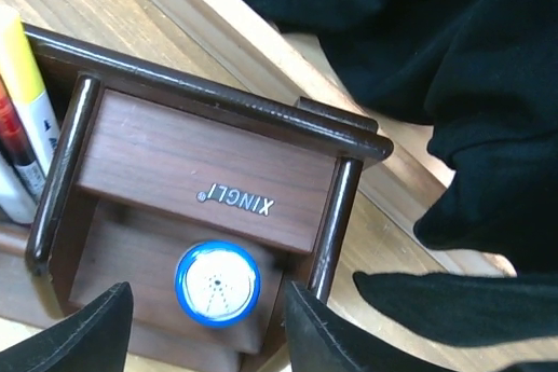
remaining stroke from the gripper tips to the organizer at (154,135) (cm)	5.1
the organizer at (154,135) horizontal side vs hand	left
